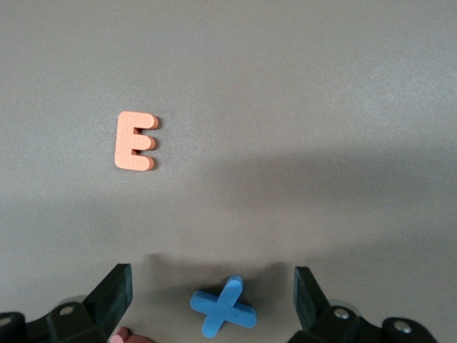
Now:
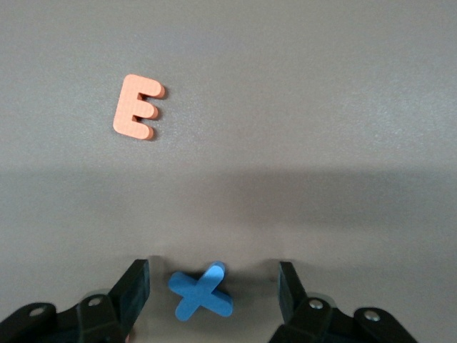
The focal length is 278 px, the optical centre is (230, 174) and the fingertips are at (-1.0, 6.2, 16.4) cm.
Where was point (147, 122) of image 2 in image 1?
[146, 153]
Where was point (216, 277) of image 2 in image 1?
[235, 291]
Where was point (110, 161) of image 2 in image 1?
[117, 196]
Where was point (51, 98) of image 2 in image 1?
[53, 146]
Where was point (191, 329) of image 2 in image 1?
out of view
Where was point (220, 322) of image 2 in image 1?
[247, 334]
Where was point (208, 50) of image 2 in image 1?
[192, 76]
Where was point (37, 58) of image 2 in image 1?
[35, 111]
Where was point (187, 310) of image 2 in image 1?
[213, 327]
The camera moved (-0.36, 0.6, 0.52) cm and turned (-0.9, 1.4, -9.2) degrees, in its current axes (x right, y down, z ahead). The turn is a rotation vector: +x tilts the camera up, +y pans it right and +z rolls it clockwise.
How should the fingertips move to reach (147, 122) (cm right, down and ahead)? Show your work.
Match in image 1: (146, 153)
Lens distortion: small
Corrected for the turn = (146, 153) rotated by (0.9, -1.4, 9.2) degrees = (143, 135)
Parallax in y = 135 − 122 = 13 px
Pixels from centre = 135 − 174 = -39 px
Depth = (focal length × move down − pixels from centre × move ahead) / parallax = (278 × 0.6 − (-39) × 0.52) / 13 = (166.8 − (-20.28)) / 13 = 187.08 / 13 = 14.4 cm
Right of the camera = (x − centre x) × depth / focal length = (147 − 230) × 14.4 / 278 = -4.3 cm
Down from the camera = (y − centre y) × depth / focal length = (122 − 174) × 14.4 / 278 = -2.7 cm
From the fingertips = (right, down, depth) − fingertips = (-4.3, -2.7, 14.4) − (-1.0, 6.2, 16.4) = (-3.3, -8.9, -2.0) cm
Between the fingers? no
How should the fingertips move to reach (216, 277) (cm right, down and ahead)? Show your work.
Match in image 1: (235, 291)
Lens distortion: small
Corrected for the turn = (235, 291) rotated by (0.9, -1.4, 9.2) degrees = (210, 285)
Parallax in y = 285 − 277 = 8 px, too small to triangulate
Depth ≈ 14.9 cm
Right of the camera = (x − centre x) × depth / focal length = (216 − 230) × 14.9 / 278 = -0.8 cm
Down from the camera = (y − centre y) × depth / focal length = (277 − 174) × 14.9 / 278 = 5.5 cm
From the fingertips = (right, down, depth) − fingertips = (-0.8, 5.5, 14.9) − (-1.0, 6.2, 16.4) = (0.2, -0.7, -1.5) cm
Between the fingers? yes
